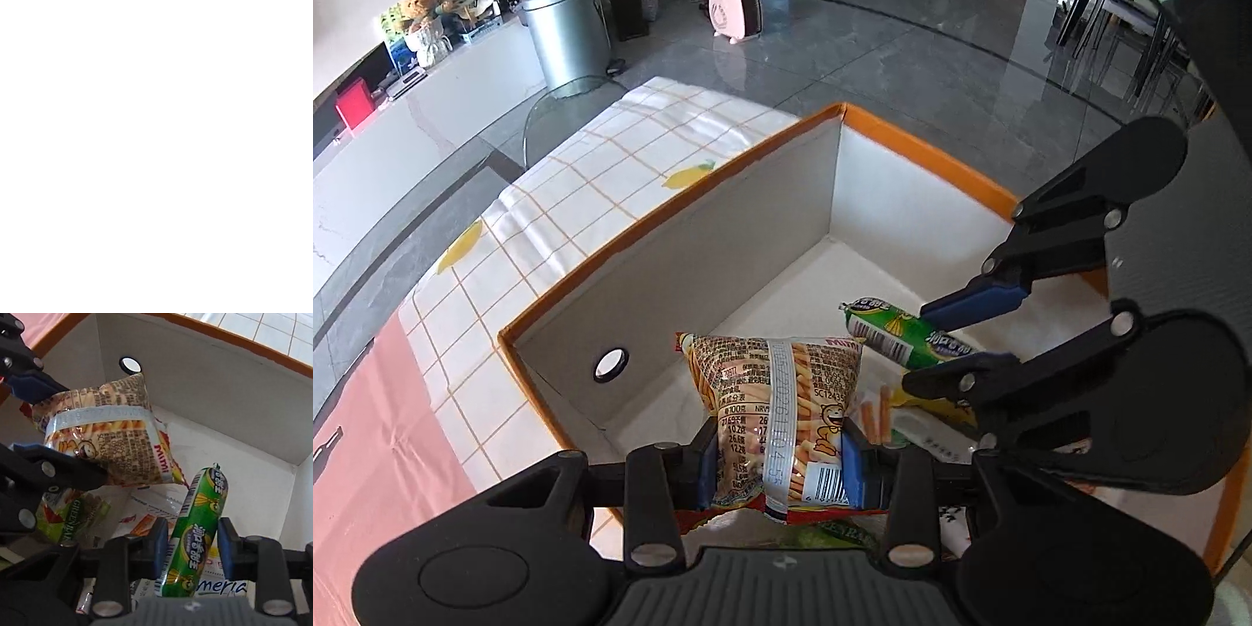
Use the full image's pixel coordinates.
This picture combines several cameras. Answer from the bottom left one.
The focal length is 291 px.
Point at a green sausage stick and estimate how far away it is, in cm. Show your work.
Location: (198, 527)
Edges: (174, 524), (213, 538)
Apparent size = sqrt((213 - 174)^2 + (538 - 524)^2) = 41 px
Real size ≈ 2.1 cm
Depth = focal length * real size / apparent size = 291 * 2.1 / 41 = 14.9 cm
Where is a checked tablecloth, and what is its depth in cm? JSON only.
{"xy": [293, 324], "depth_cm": 36.0}
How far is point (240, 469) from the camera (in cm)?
24.8
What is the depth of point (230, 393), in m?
0.222
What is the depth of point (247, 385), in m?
0.208
